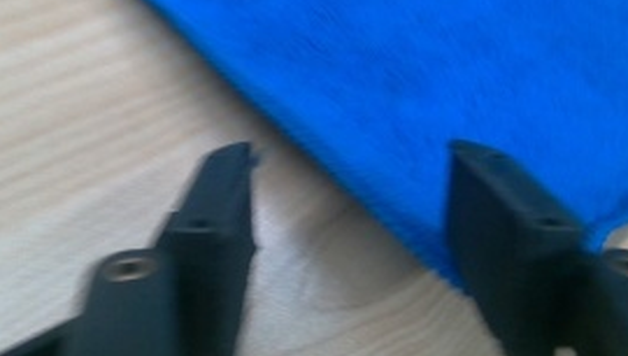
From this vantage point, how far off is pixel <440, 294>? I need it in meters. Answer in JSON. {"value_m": 0.134}
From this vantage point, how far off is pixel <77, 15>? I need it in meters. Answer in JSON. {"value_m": 0.158}
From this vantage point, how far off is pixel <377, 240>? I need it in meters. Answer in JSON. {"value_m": 0.136}
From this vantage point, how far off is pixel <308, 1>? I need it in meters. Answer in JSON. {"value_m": 0.172}
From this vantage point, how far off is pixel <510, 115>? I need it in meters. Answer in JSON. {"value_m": 0.162}
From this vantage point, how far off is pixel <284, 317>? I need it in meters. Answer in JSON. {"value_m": 0.125}
